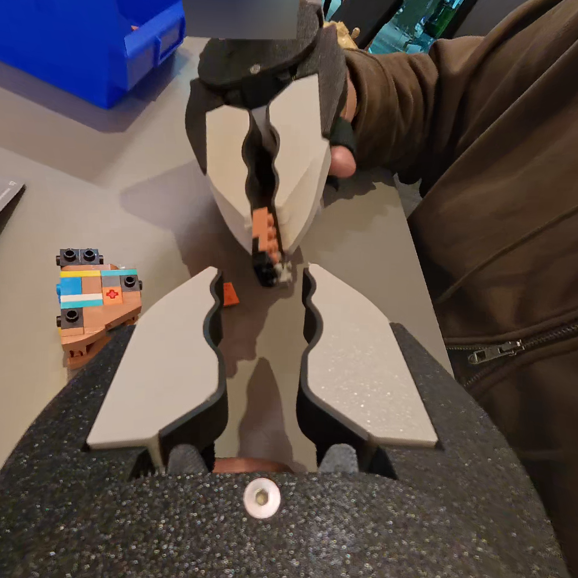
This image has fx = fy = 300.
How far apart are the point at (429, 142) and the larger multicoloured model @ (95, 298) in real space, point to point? ~38.0 cm
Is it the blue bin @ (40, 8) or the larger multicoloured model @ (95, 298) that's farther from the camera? The blue bin
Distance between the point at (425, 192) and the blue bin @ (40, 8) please ~40.6 cm
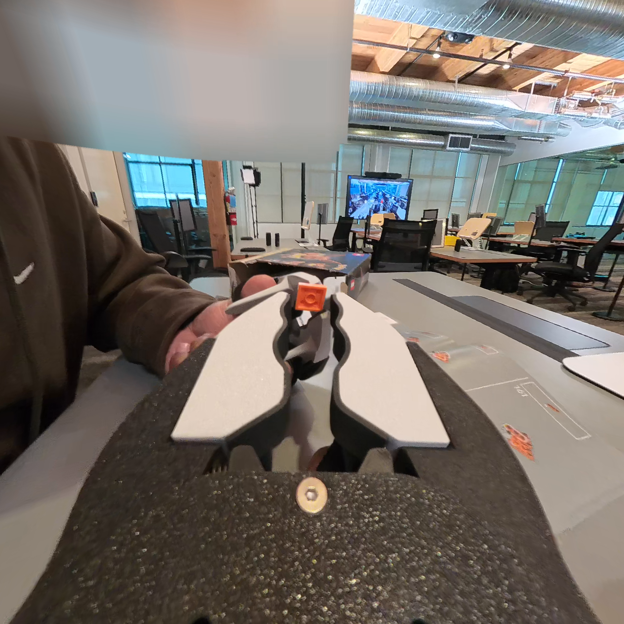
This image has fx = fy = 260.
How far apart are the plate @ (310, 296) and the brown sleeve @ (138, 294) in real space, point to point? ~27.1 cm
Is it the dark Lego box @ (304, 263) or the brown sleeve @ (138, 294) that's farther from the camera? The dark Lego box
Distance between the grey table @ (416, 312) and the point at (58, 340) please ~51.6 cm
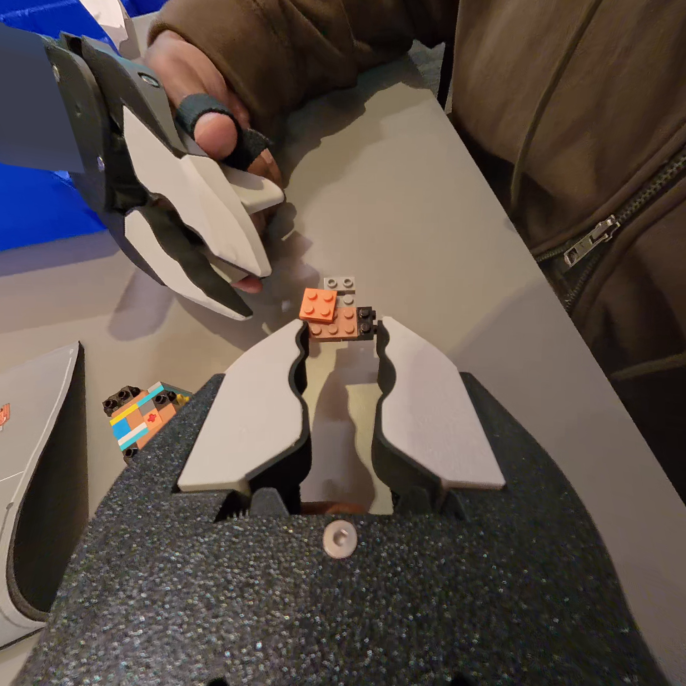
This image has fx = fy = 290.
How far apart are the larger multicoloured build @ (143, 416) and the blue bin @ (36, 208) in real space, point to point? ~20.4 cm
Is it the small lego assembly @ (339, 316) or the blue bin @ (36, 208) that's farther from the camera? The blue bin
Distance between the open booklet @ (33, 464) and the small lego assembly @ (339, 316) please ~18.4 cm
